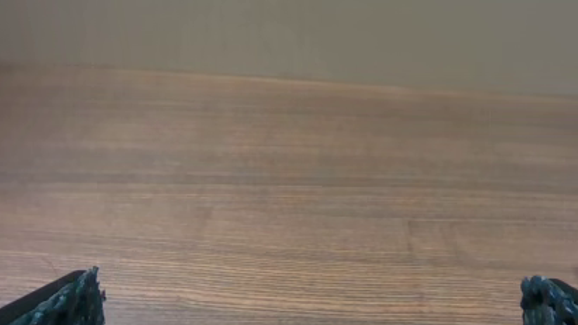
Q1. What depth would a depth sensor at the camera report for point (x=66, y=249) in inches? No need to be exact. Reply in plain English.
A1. Close to 14 in.

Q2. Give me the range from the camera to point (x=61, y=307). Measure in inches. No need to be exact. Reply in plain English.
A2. I'd estimate 3 in.

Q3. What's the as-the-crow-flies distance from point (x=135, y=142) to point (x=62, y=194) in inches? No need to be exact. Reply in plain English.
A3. ~4 in

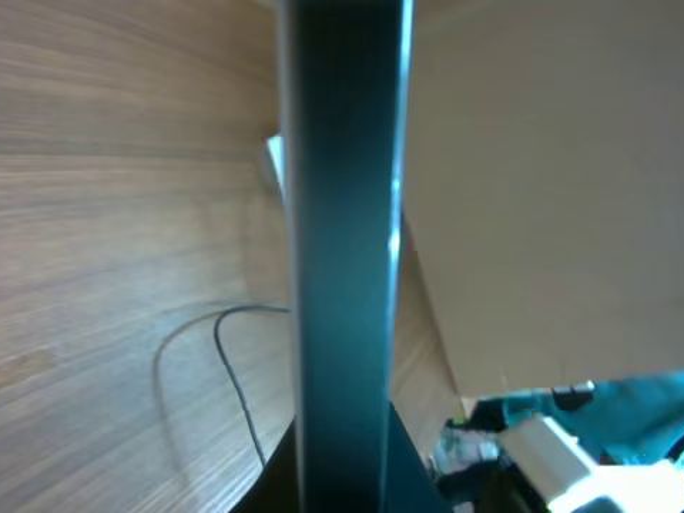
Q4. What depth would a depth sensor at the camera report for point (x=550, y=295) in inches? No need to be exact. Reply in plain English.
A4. Close to 34 in.

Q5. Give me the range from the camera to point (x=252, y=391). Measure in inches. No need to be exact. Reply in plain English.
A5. I'd estimate 19 in.

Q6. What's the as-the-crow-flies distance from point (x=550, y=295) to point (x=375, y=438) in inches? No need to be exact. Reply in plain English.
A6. ~36 in

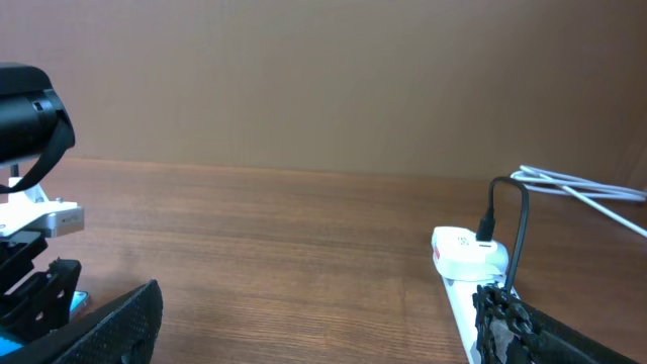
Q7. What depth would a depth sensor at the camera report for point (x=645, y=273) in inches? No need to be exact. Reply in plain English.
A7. Close to 16 in.

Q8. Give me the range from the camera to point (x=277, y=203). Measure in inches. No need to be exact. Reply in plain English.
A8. I'd estimate 21 in.

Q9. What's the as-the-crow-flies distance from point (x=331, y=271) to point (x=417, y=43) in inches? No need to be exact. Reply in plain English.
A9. ~15 in

